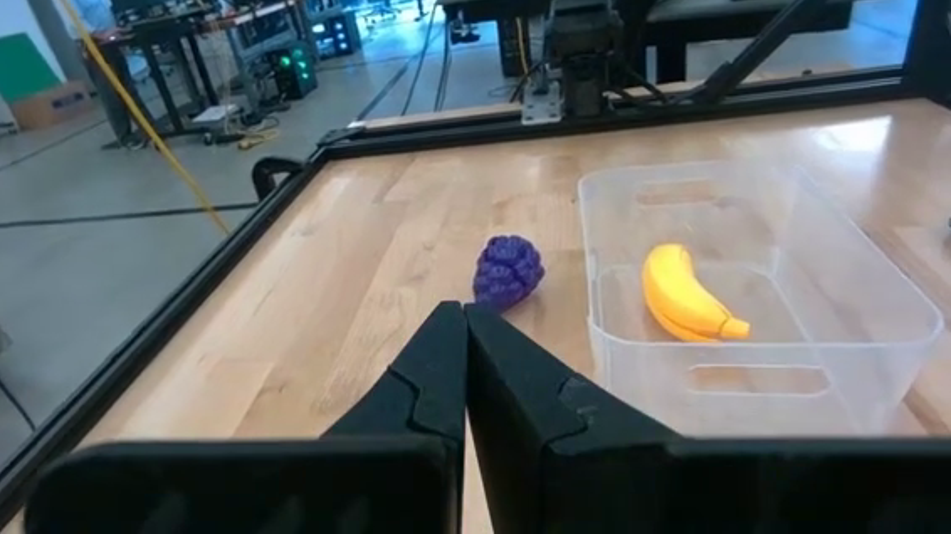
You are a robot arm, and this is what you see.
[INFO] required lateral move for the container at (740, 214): Right
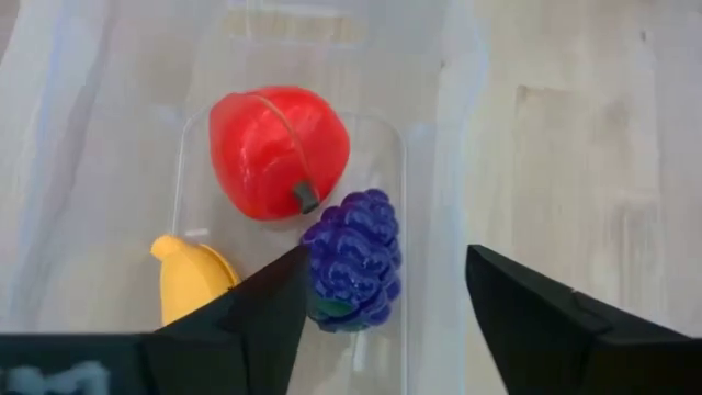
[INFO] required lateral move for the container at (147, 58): Left
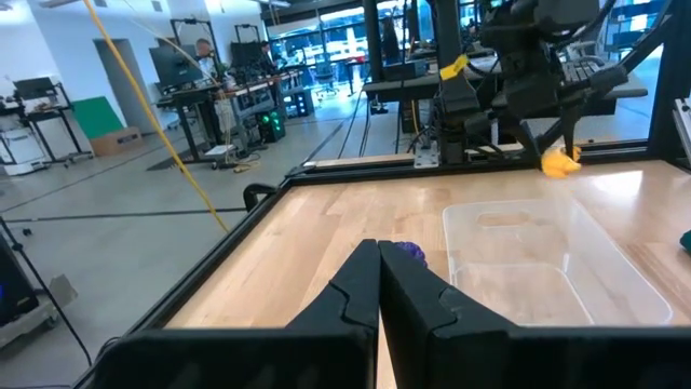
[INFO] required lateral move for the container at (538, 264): Right
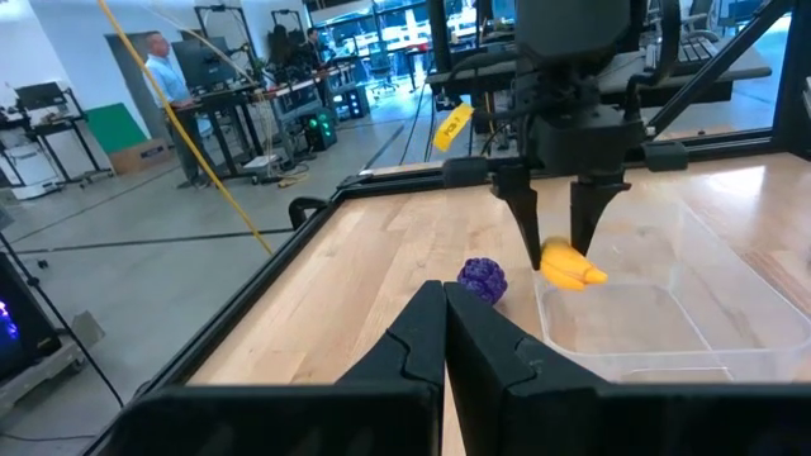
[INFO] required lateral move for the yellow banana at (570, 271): Right
